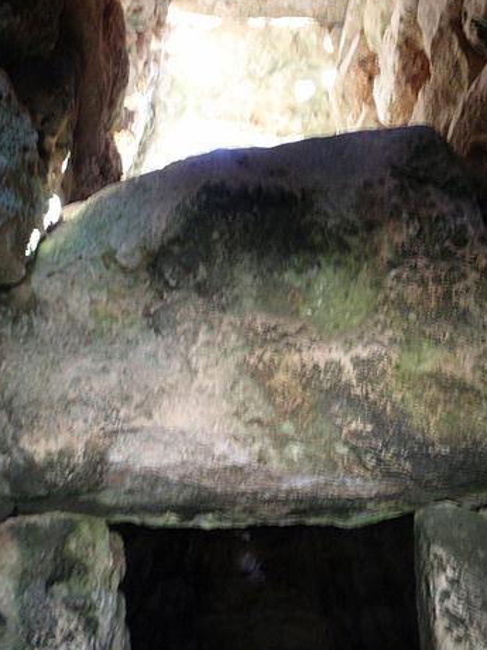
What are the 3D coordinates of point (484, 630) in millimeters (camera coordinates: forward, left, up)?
(1171, -407, -515)

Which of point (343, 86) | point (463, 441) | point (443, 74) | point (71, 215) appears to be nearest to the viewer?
point (463, 441)

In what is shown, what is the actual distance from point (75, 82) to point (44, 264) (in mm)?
539

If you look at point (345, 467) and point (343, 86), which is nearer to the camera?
point (345, 467)

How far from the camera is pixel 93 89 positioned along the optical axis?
1874 millimetres

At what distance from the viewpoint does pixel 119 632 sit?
133cm

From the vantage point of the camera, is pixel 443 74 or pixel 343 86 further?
pixel 343 86

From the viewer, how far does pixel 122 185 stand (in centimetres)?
135

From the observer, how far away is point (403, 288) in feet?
3.96

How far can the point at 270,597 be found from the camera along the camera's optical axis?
9.42 ft

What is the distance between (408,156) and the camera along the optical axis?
1267 millimetres

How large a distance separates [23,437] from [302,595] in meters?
1.98

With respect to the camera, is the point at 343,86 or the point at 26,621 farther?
the point at 343,86

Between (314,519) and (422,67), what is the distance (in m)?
2.03

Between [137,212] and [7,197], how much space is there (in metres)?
0.23

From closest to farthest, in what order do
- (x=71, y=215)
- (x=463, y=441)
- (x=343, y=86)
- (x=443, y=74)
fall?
(x=463, y=441) → (x=71, y=215) → (x=443, y=74) → (x=343, y=86)

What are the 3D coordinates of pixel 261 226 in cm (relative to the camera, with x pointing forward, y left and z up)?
(125, -3, 18)

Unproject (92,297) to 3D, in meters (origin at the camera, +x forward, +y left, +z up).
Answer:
(1.28, 0.28, 0.05)

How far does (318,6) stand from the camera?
432 cm

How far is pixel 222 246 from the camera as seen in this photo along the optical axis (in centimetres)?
125

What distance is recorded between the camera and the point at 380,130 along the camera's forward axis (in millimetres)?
1318

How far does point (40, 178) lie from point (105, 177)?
2.91ft

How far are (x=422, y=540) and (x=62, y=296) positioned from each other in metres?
0.81
